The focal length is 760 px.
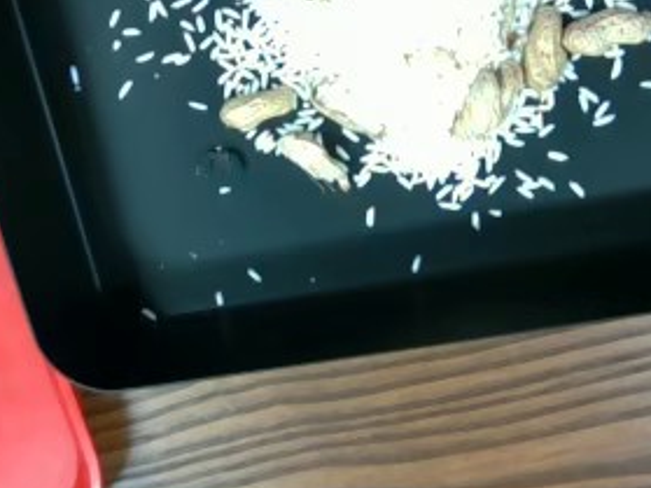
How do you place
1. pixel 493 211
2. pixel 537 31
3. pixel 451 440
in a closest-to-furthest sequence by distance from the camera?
pixel 537 31 → pixel 493 211 → pixel 451 440

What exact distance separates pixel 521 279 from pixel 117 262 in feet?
0.472

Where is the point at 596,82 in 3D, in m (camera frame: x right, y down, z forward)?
(0.084, -0.050, 0.249)

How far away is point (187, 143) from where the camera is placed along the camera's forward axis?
0.262 metres

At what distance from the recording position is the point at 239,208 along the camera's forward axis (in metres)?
0.268

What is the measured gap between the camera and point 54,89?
0.260m

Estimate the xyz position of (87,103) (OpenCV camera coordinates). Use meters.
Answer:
(-0.084, -0.049, 0.260)

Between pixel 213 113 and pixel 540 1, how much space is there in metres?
0.109

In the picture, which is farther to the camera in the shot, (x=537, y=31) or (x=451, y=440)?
(x=451, y=440)

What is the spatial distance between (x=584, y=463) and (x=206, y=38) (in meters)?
0.203

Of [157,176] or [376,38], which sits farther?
[157,176]

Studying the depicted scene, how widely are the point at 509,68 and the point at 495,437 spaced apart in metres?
0.133

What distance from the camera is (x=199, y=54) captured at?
253 millimetres

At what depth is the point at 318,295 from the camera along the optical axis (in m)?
0.275

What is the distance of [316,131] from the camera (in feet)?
0.845

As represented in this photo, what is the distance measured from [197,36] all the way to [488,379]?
158mm

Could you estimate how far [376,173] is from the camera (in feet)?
0.855

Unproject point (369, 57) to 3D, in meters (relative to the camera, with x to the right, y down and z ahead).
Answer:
(0.013, -0.059, 0.246)

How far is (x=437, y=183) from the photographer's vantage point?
0.855 ft

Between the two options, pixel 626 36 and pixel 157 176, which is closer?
pixel 626 36

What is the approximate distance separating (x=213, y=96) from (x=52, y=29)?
0.061 m

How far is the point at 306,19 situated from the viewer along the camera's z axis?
0.246 m

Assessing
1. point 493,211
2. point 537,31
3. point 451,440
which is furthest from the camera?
point 451,440
